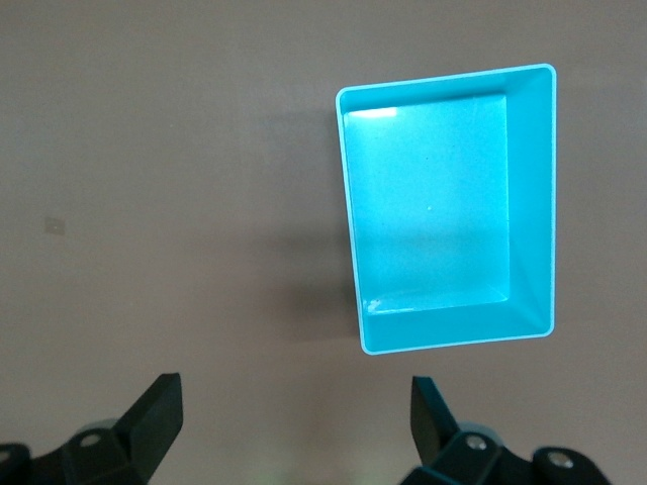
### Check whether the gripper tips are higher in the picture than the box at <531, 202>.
no

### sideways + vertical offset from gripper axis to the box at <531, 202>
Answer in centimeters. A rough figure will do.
27 centimeters to the right, 7 centimeters up

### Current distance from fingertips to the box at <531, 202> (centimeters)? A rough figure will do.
approx. 44 centimeters

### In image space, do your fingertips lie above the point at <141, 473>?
yes

